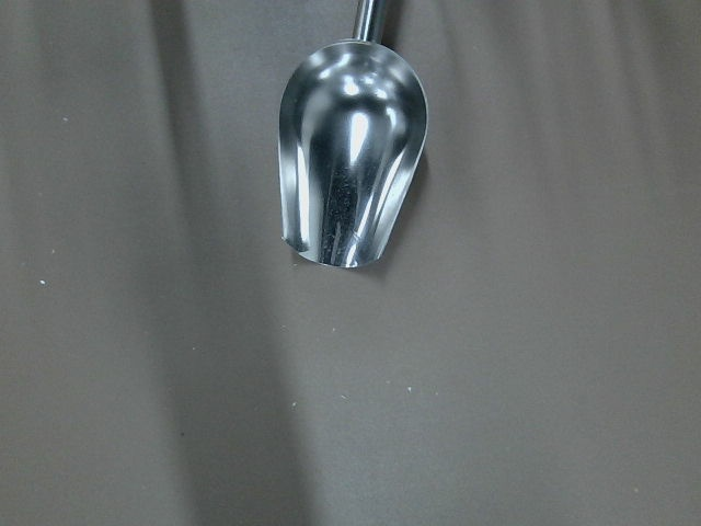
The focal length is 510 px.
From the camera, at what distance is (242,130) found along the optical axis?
1.194ft

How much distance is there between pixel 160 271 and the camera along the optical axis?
14.34 inches

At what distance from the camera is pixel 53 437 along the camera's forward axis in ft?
1.20

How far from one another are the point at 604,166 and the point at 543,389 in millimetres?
166

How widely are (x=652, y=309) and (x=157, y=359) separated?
0.36 m

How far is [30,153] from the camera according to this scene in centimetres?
36.5

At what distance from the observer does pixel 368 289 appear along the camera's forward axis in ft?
1.20

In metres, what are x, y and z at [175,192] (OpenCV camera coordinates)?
(-0.127, -0.050, 0.364)

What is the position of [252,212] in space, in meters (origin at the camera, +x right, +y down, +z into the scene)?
(-0.071, -0.035, 0.364)

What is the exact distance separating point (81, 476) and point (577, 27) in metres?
0.48

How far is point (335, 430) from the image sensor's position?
1.195 feet

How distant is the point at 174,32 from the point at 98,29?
56 millimetres

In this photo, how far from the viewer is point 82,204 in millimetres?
364

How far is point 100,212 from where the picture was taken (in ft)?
1.20

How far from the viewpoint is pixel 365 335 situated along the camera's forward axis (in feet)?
1.20

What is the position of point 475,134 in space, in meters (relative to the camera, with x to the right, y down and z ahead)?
(0.089, -0.091, 0.363)

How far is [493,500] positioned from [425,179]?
9.30 inches

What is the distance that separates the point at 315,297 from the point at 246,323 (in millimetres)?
53
